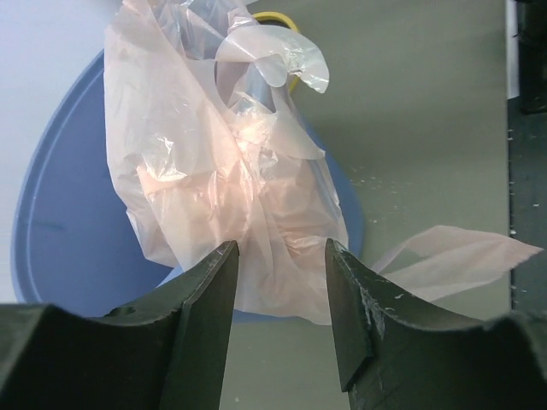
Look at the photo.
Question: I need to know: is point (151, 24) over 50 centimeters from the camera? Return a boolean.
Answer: false

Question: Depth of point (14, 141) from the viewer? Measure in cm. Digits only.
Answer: 60.1

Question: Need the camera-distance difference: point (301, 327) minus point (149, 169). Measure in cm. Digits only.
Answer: 24.0

